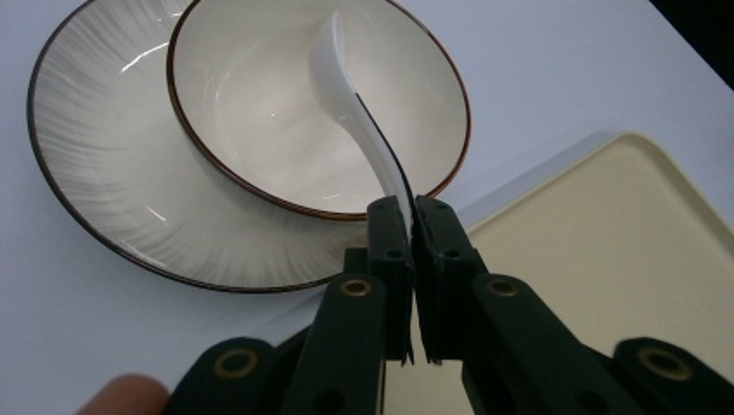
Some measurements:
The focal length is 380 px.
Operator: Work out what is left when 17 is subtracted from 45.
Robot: 28
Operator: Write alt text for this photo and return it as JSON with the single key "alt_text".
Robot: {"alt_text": "A dark gripper holding a white spoon over a brown-rimmed bowl on a plate, beside a cream tray."}
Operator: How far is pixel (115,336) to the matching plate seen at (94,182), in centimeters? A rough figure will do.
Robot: 6 cm.
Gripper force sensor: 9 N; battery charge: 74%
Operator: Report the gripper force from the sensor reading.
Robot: 9 N
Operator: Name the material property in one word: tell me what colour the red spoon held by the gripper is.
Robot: White
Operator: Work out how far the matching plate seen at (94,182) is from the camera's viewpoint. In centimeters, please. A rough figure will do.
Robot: 15 cm.
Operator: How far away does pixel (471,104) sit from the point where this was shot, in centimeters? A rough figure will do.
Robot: 26 cm.
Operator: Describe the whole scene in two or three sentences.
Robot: A dark gripper holds a white spoon whose far end rests over a pale bowl with a brown rim. The bowl sits on a larger dark-rimmed plate on a white surface, with a cream tray to the right. A fingertip is visible at the lower left.
